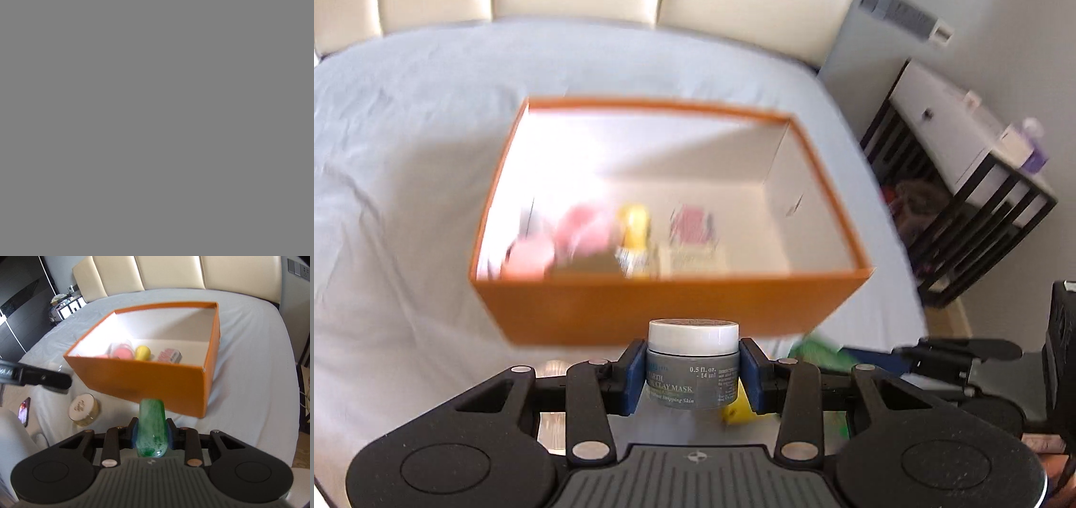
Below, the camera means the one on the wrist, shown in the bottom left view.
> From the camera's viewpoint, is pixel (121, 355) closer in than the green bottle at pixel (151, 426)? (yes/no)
No.
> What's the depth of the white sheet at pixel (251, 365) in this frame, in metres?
Roughly 0.272 metres.
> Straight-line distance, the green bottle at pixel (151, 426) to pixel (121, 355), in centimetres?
Roughly 24.7 centimetres.
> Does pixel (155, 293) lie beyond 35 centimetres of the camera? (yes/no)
Yes.
